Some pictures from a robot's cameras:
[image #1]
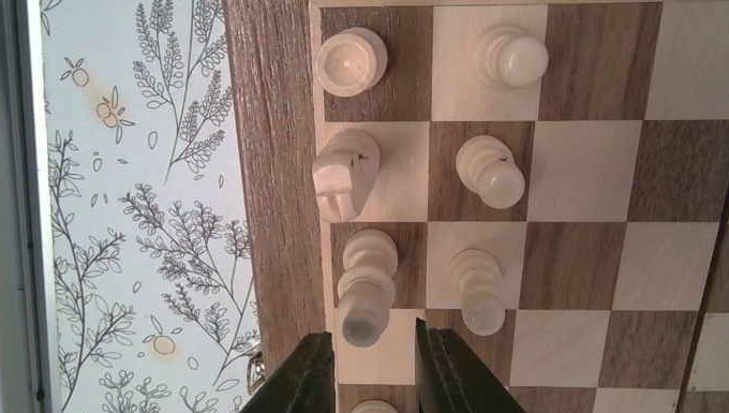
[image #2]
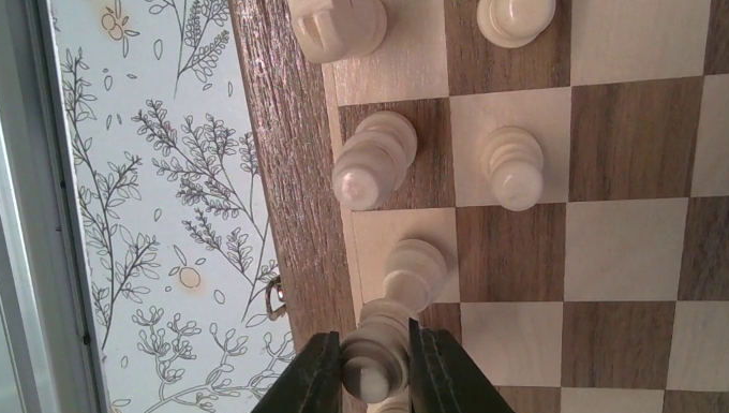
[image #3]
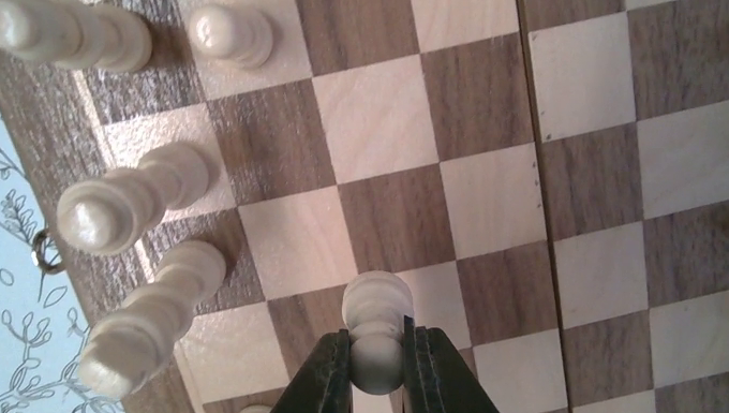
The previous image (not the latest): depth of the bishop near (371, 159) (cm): 9
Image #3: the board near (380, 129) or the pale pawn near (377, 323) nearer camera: pale pawn
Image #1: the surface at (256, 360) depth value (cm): 19
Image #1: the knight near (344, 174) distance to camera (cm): 10
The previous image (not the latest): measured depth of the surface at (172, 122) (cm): 16
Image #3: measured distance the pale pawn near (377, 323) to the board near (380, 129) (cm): 6
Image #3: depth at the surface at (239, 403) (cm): 15
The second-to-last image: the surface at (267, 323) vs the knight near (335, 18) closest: knight near (335, 18)
